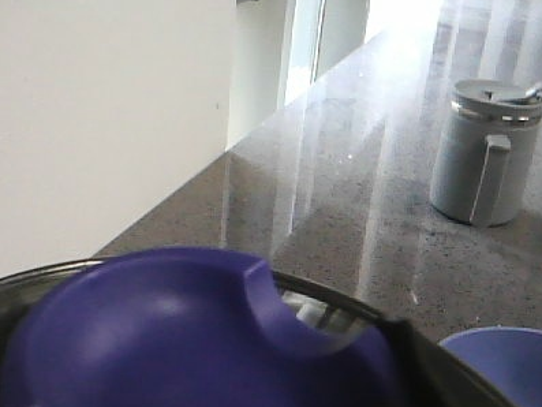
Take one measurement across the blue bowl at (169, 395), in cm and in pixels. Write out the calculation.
Physical size ~ 5.1 cm
Opposite edges: (0, 386), (400, 386)
Size in the image = 400 - 0 = 400 px
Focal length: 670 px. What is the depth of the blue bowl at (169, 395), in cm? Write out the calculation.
Depth = focal length * physical size / size in the image = 670 * 5.1 / 400 = 8.5 cm
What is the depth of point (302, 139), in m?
0.834
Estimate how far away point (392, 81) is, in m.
1.085
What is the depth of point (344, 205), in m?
0.685
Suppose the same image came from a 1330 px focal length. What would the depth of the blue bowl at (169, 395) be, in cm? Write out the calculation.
Depth = focal length * physical size / size in the image = 1330 * 5.1 / 400 = 17.0 cm
